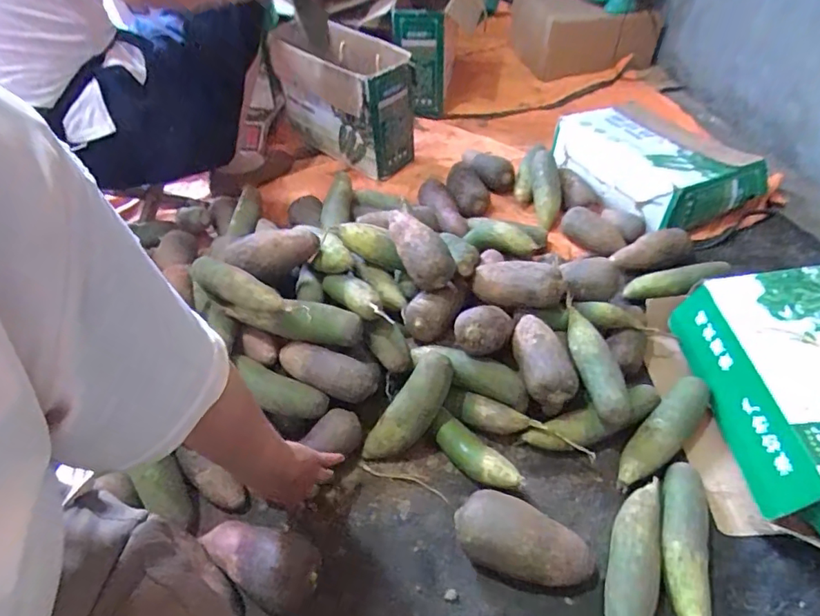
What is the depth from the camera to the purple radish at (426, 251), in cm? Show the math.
Edge pixels: (403, 210), (440, 289)
True size across the view ≈ 13.8 cm
Apparent size = √((440 - 403)² + (289 - 210)²) = 87 px
Focal length ≈ 510 px
Depth = focal length × true size / apparent size = 510 × 13.8 / 87 = 80.9 cm
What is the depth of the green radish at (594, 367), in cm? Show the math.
Edge pixels: (566, 296), (624, 421)
True size across the view ≈ 20.5 cm
Apparent size = √((624 - 566)² + (421 - 296)²) = 138 px
Depth = focal length × true size / apparent size = 510 × 20.5 / 138 = 75.8 cm
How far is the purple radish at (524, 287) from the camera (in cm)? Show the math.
Edge pixels: (471, 285), (565, 285)
True size across the view ≈ 15.3 cm
Apparent size = 565 - 471 = 94 px
Depth = focal length × true size / apparent size = 510 × 15.3 / 94 = 83.0 cm
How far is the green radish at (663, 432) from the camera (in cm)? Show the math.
Edge pixels: (704, 382), (620, 487)
True size across the view ≈ 19.1 cm
Apparent size = √((704 - 620)² + (487 - 382)²) = 134 px
Depth = focal length × true size / apparent size = 510 × 19.1 / 134 = 72.7 cm
